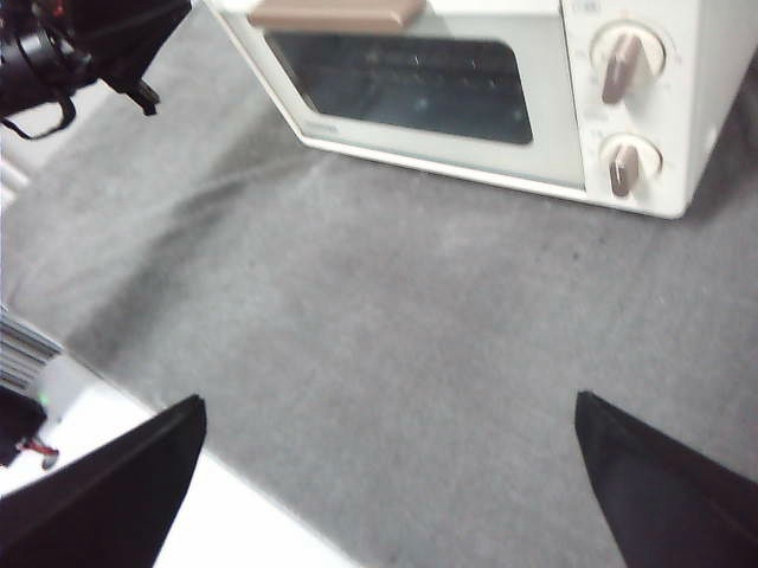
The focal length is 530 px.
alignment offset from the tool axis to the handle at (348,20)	left 2cm / up 10cm
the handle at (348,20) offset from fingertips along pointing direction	24cm
